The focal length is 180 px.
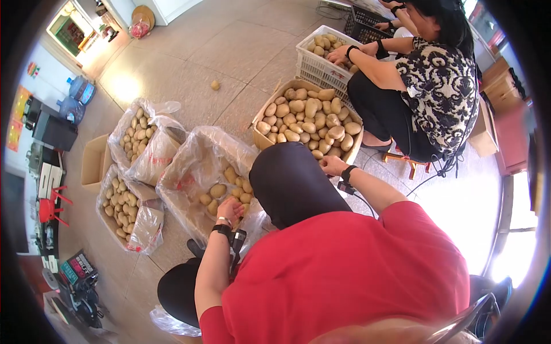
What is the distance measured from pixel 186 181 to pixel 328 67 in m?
0.89

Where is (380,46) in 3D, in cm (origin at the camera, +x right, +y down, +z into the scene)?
(50.3, -59.2, 54.7)

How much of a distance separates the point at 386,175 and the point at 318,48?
2.498ft

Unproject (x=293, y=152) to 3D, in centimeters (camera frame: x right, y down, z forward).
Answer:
(4.2, -4.1, 36.7)

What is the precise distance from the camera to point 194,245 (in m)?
0.76

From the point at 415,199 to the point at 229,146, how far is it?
1.07m

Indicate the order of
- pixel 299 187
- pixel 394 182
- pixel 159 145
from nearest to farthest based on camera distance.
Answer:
1. pixel 299 187
2. pixel 159 145
3. pixel 394 182

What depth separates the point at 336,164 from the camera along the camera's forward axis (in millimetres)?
568

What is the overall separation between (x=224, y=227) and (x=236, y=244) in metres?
0.06

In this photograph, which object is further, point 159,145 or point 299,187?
point 159,145

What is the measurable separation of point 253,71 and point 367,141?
801 mm

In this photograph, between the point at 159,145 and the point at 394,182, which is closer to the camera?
the point at 159,145

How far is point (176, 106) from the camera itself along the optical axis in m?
0.78

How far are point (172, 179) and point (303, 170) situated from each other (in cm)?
61.8

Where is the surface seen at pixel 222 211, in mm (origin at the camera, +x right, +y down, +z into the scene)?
(-161, 123, 531)

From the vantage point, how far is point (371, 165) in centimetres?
83.8

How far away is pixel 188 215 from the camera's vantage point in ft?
2.05

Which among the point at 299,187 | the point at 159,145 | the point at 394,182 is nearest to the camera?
the point at 299,187

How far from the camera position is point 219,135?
2.199 feet

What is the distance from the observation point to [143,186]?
2.329ft

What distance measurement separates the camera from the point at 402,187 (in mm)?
813

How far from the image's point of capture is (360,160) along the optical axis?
846 mm
